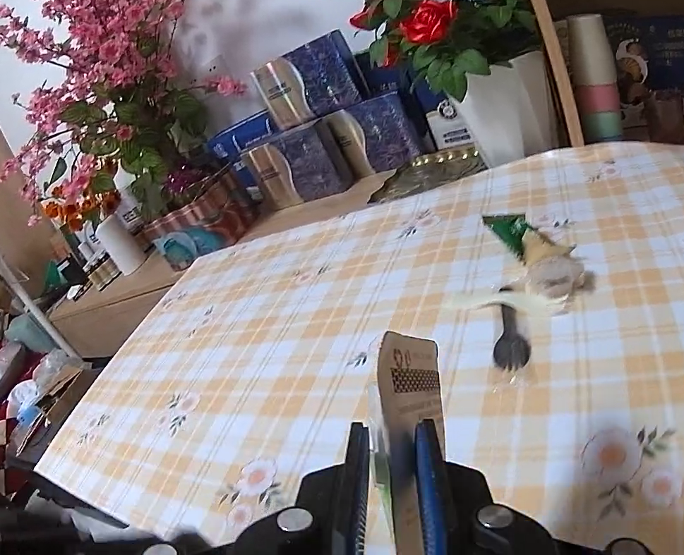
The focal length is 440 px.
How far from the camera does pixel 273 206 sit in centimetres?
103.5

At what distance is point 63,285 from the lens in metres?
1.64

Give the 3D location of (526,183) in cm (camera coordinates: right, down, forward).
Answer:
(24.5, -13.3, 54.2)

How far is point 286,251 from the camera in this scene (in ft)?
2.28

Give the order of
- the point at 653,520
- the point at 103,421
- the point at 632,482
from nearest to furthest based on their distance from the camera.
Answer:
the point at 653,520, the point at 632,482, the point at 103,421

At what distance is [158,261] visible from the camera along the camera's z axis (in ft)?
4.04

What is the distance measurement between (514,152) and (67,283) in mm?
1776

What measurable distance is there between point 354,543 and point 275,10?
1.12m

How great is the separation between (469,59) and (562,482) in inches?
19.09

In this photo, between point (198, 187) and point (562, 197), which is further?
point (198, 187)

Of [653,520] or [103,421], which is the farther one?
[103,421]

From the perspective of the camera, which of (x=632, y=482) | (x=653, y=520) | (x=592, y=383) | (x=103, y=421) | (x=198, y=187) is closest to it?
(x=653, y=520)

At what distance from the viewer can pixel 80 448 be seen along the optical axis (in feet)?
1.61

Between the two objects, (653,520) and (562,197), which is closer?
(653,520)

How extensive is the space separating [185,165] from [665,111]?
3.776 ft

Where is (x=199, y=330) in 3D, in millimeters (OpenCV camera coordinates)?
(-207, 72, 601)

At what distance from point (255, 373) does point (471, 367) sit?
0.23 metres

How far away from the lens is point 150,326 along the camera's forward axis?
0.71m

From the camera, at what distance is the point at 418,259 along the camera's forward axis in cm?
49.5

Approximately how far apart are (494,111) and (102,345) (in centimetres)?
149.2

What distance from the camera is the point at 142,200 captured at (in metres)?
1.24

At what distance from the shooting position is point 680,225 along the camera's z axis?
338 mm

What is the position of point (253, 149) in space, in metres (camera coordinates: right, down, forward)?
(-0.203, -0.293, 0.947)
